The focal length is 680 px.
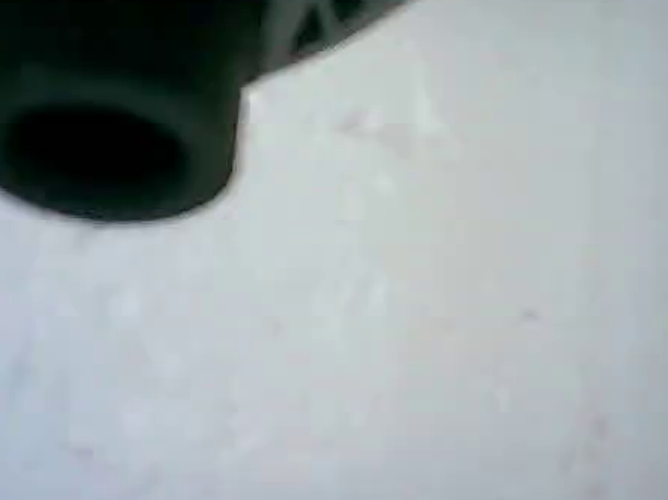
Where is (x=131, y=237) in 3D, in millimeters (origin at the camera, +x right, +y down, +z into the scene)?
(-66, -4, 229)

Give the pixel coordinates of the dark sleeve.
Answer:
[98,133]

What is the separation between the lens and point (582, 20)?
19.9 cm

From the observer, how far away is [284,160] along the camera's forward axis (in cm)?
21.8

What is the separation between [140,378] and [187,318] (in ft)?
0.097

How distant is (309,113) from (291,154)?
0.55 inches

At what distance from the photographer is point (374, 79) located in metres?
0.208

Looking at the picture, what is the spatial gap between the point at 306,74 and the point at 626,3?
0.096 metres

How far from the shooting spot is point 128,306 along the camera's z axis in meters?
0.237

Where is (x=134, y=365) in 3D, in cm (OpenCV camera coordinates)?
(-6.9, 4.0, 24.3)

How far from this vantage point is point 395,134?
21.2 centimetres

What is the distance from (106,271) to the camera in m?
0.234

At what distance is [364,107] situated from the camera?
8.31 inches

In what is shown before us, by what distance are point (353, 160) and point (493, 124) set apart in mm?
45

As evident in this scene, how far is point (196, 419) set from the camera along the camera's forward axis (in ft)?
0.813
